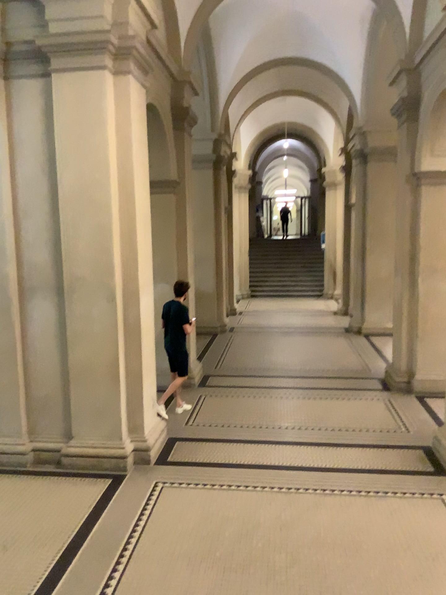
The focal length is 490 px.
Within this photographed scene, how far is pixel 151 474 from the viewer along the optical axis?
4902 millimetres

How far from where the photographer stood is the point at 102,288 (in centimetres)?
491

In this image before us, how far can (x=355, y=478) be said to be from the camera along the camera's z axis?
481 centimetres

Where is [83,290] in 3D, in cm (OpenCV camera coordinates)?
(-139, -5, 488)

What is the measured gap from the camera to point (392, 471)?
494cm

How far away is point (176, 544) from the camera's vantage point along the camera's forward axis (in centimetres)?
381

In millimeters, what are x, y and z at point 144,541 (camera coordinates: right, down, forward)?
(-623, 1914, 3840)

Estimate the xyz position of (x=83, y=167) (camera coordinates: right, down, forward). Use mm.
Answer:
(-1375, -1258, 4832)

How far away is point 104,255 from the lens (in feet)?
16.0

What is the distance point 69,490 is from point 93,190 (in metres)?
2.88

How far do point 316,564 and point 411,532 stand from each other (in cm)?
92

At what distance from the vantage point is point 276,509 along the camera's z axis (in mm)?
4293

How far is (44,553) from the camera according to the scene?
372 centimetres

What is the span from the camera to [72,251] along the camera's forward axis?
4.84 metres
